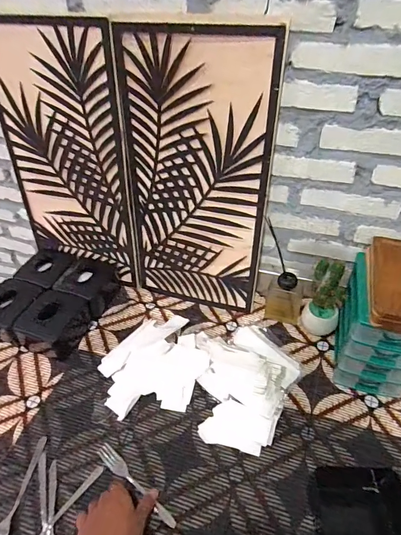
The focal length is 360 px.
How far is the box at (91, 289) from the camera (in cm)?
92.4
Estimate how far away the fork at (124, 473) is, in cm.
62.1
